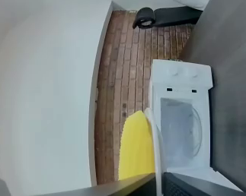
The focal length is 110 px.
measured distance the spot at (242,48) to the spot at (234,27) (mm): 98
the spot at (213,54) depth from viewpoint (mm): 371
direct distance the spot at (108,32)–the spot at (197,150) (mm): 1237
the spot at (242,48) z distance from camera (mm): 212
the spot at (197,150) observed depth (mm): 364
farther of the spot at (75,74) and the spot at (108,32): spot at (108,32)
